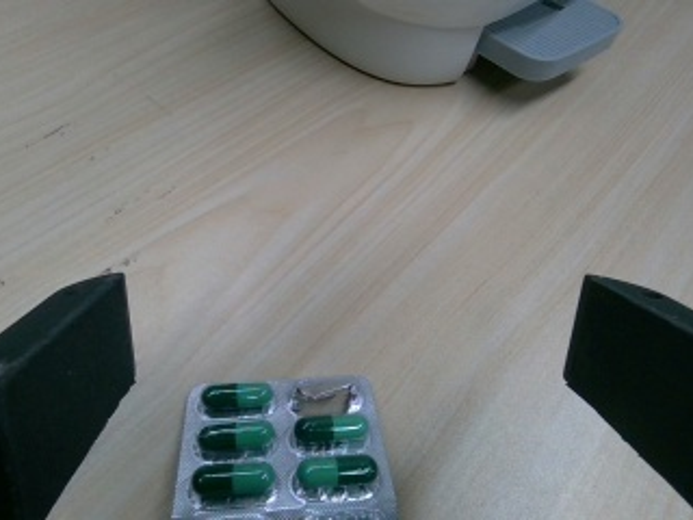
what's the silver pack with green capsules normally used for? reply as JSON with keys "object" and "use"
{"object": "blister pack", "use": "holding and protecting individual capsule doses until they are taken"}
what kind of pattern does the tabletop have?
The tabletop has a light wood-grain pattern with long streaks.
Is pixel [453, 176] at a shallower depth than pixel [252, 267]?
Nope
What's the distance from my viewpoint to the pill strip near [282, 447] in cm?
13cm
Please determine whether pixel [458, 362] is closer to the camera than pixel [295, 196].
Yep
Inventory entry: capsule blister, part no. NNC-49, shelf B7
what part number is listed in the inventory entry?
The listed part number is NNC-49.
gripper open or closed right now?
Open, jaws wide apart
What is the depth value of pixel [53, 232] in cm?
17cm
